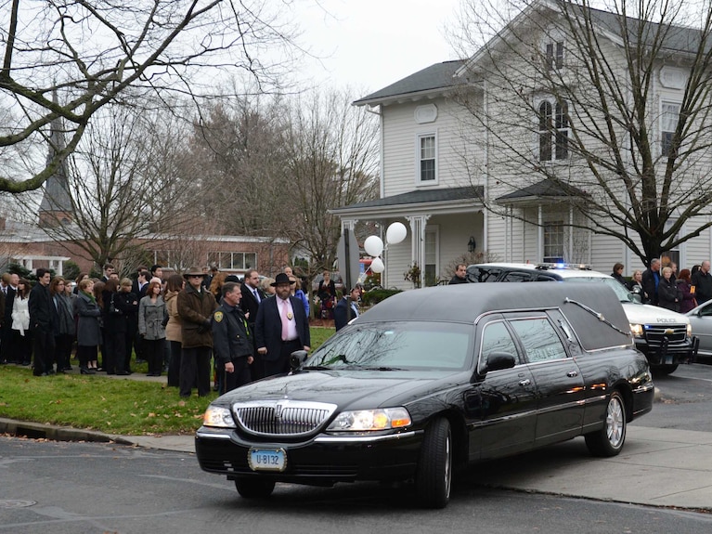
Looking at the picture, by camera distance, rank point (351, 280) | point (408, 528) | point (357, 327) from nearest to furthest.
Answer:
point (408, 528)
point (357, 327)
point (351, 280)

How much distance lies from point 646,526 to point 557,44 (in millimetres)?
20138

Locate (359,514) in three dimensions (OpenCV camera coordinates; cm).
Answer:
(3, 189, 795)

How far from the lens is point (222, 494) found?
8974mm

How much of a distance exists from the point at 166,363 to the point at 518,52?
11990 millimetres

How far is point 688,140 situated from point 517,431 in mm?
21110

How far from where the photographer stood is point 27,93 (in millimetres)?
16447

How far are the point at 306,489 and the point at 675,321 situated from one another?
11.0 m

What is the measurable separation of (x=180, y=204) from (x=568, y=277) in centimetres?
2241

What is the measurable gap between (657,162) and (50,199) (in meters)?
20.3

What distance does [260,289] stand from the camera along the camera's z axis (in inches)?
692

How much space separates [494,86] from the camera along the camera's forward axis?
88.3 ft

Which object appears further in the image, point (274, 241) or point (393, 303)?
point (274, 241)

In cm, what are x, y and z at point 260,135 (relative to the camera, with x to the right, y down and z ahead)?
(-522, -720, 5696)

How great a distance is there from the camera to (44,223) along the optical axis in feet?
116

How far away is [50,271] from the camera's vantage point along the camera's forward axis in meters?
20.1

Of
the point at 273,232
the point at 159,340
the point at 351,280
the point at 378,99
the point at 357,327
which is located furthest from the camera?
the point at 273,232

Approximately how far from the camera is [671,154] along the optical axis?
2523 centimetres

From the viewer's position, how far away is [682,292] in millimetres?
23152

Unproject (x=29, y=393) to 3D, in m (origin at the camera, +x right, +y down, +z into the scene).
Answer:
(-5.10, 1.97, 16.31)

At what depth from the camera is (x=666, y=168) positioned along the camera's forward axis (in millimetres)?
25494

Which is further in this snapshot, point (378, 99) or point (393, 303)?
point (378, 99)
